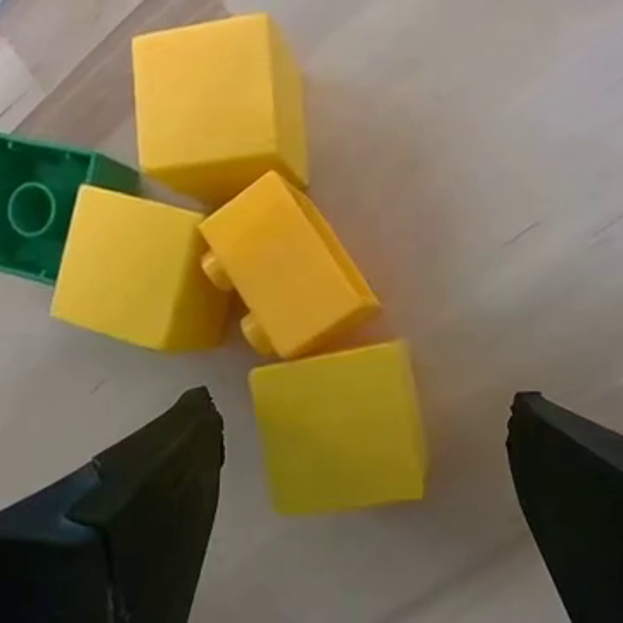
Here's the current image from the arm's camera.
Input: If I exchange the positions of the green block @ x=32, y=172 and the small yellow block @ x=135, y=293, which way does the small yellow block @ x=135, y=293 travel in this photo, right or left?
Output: left
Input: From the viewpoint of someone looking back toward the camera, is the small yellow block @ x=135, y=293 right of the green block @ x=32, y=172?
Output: no
